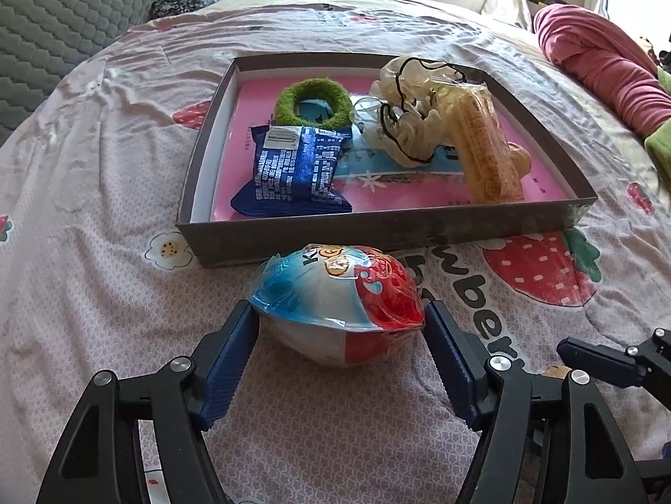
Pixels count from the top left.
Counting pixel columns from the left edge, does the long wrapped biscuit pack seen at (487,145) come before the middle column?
No
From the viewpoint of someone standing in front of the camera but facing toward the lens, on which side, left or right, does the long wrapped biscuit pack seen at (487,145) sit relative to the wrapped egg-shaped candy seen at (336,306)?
Left
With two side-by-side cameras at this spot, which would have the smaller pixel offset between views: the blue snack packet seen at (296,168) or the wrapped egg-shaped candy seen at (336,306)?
The blue snack packet
